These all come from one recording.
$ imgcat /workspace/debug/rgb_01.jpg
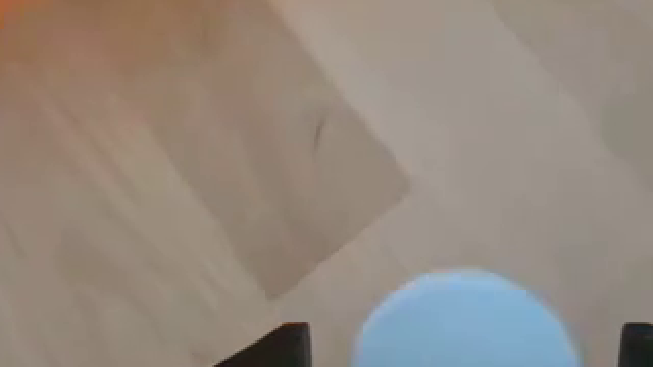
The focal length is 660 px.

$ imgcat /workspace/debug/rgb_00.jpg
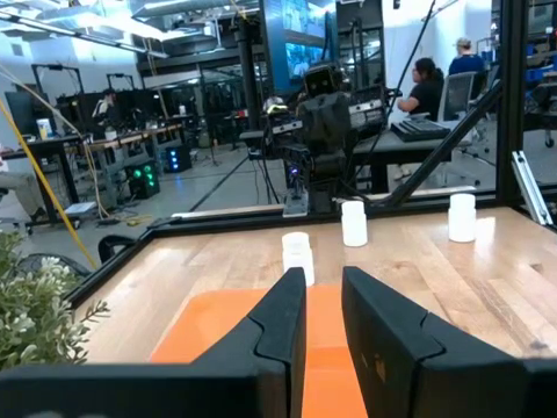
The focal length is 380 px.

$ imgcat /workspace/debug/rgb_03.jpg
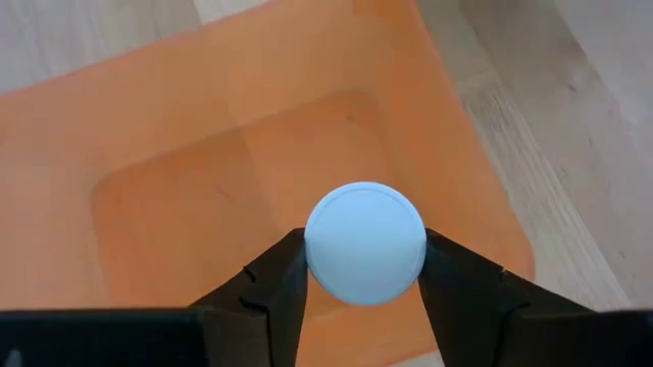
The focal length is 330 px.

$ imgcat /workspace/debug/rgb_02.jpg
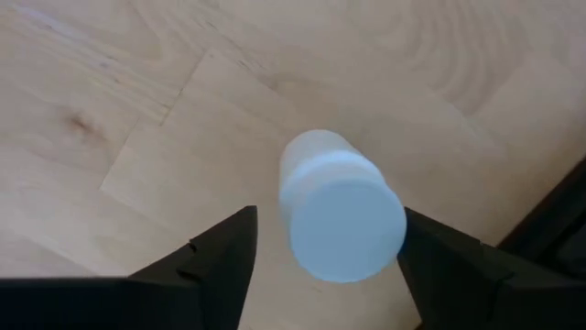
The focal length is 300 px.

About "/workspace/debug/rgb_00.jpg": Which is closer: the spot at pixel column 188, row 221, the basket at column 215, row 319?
The basket at column 215, row 319, it seems.
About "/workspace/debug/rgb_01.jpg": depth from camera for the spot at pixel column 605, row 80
Somewhere near 16.9 cm.
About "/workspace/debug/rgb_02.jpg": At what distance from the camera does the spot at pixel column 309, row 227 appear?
The camera is 8.1 cm from the spot at pixel column 309, row 227.
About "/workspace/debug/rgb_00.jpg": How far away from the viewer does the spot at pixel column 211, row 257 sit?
Approximately 66.6 cm.
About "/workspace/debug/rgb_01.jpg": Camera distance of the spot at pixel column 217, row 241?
17.5 cm, roughly.
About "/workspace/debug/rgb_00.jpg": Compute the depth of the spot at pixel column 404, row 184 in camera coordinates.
Estimated at 77.4 cm.
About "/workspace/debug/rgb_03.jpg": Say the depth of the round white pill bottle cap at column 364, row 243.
Estimated at 9.1 cm.
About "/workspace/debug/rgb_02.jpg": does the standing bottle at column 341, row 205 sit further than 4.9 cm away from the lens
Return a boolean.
true
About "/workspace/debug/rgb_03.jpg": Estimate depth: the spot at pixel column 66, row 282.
16.4 cm or so.
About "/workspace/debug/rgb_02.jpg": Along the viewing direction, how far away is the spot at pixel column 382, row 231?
Depth: 8.3 cm.
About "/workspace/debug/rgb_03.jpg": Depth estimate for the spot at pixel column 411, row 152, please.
Roughly 16.9 cm from the viewpoint.
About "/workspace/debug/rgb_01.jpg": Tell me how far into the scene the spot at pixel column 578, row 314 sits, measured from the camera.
It's about 15.6 cm away.
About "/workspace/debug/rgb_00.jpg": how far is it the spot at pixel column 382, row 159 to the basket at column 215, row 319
About 91.2 cm apart.
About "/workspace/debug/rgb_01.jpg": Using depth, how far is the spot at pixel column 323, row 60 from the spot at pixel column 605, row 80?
About 7.5 cm apart.
